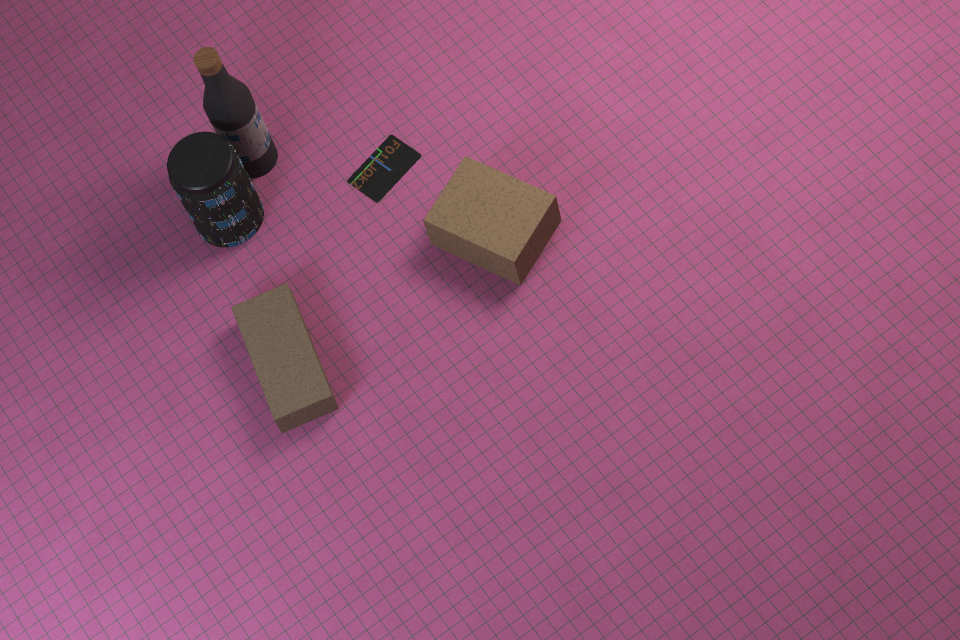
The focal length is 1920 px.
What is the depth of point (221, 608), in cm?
219.1
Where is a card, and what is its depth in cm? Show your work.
Location: (384, 168)
Opposite edges: (362, 191), (406, 145)
Size in the image = √((406 - 362)² + (191 - 145)²) = 64 px
True size ≈ 8.3 cm
Distance = focal length · true size / size in the image = 1920 · 8.3 / 64 = 249.0 cm
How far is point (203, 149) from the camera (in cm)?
229.2
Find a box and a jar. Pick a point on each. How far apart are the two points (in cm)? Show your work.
Box: pixel (493, 220), depth ≈ 229.0 cm
Jar: pixel (215, 189), depth ≈ 227.9 cm
Difference in the image plane ≈ 33.3 cm
Depth difference = 229.0 - 227.9 = 1.1 cm
Distance = √(difference in the image plane² + depth difference²) = √(33.3² + 1.1²) = 33.3 cm
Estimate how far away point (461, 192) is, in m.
2.31
